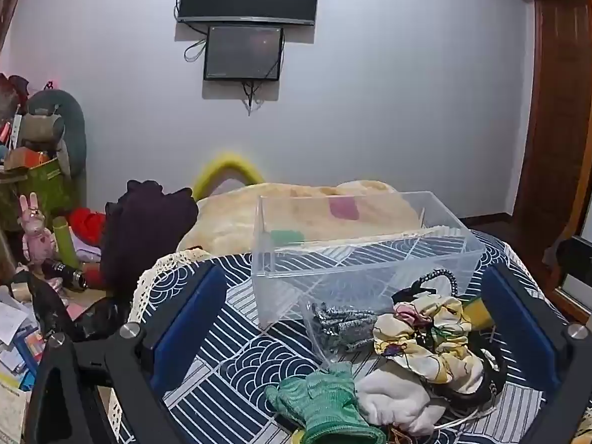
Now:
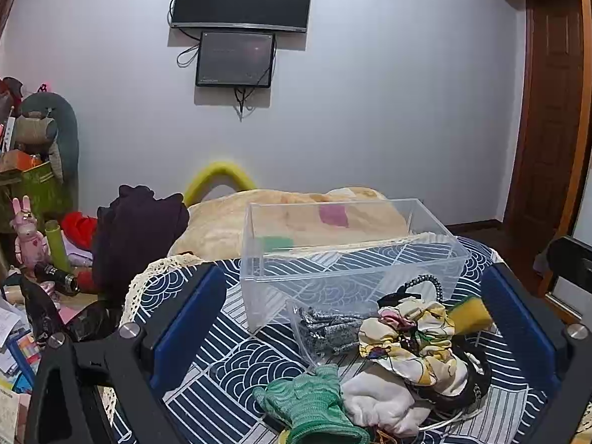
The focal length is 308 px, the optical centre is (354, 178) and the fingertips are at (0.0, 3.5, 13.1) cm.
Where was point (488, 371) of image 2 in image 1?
[503, 368]
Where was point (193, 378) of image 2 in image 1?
[203, 377]
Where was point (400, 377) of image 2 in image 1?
[416, 374]
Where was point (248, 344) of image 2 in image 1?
[259, 341]
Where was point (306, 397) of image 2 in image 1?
[320, 397]
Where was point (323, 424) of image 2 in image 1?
[338, 425]
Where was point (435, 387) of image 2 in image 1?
[451, 385]
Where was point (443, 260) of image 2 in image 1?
[456, 254]
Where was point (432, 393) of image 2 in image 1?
[448, 390]
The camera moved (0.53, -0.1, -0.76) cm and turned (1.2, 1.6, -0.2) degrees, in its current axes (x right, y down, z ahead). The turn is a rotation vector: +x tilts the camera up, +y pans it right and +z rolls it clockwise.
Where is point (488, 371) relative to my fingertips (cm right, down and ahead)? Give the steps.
Same point in image 1: (503, 368)
Lens distortion: too large to triangulate
Estimated depth ≈ 22.8 cm
Right of the camera ≈ 12.7 cm
Down from the camera ≈ 18.3 cm
Offset = (right, down, depth) - fingertips = (12.7, 18.3, 22.8) - (0.0, 3.5, 13.1) = (12.7, 14.8, 9.7) cm
Between the fingers? no
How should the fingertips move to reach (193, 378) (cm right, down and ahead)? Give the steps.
Same point in image 1: (203, 377)
Lens distortion: too large to triangulate
Estimated depth ≈ 21.3 cm
Right of the camera ≈ -15.1 cm
Down from the camera ≈ 18.8 cm
Offset = (right, down, depth) - fingertips = (-15.1, 18.8, 21.3) - (0.0, 3.5, 13.1) = (-15.1, 15.3, 8.2) cm
Between the fingers? no
